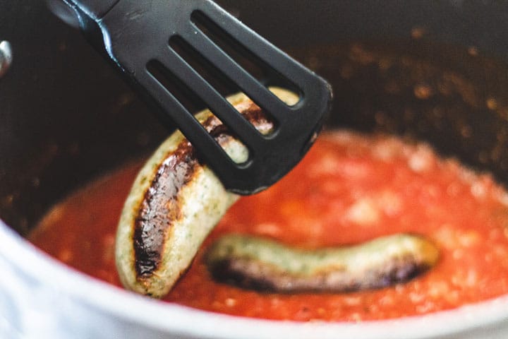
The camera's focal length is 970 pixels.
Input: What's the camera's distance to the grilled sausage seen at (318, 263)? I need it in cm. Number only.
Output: 48.6
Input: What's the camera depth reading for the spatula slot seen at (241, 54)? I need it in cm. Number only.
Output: 45.0
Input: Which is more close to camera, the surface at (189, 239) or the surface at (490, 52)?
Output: surface at (189, 239)
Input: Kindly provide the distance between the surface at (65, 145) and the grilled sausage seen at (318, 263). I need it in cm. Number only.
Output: 16.3
